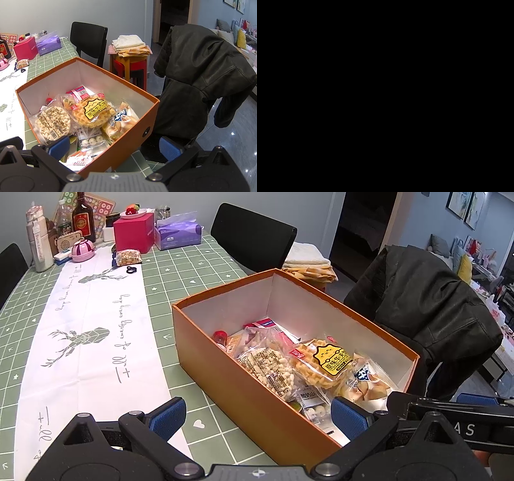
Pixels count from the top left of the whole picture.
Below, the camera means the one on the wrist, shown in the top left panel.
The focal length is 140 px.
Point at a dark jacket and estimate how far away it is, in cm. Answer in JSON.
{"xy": [201, 83], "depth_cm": 47.9}
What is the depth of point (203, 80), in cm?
47.2
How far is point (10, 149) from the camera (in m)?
0.067
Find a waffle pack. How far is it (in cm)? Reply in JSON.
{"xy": [95, 112], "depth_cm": 28.3}
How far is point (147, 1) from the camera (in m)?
1.059
